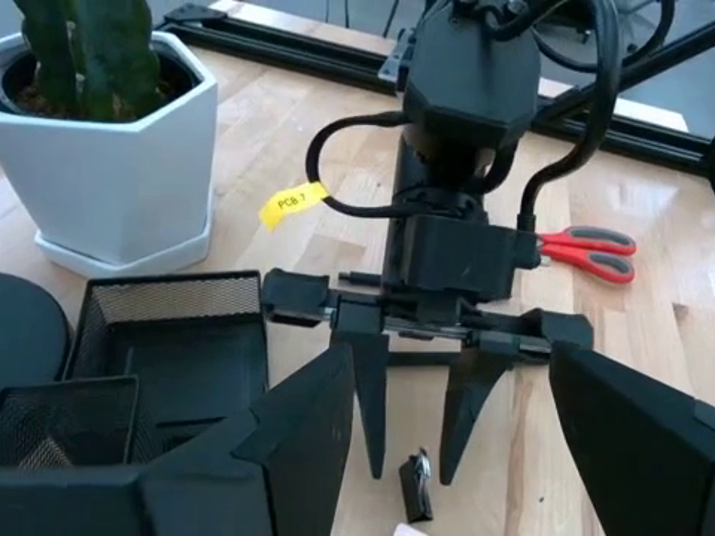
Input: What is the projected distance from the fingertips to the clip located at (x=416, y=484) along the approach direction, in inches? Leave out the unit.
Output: 5.0
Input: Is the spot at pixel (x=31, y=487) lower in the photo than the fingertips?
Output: yes
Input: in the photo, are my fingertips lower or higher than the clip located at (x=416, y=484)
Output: higher
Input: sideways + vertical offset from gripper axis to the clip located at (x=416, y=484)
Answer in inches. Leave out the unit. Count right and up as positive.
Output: (-0.1, -6.2)
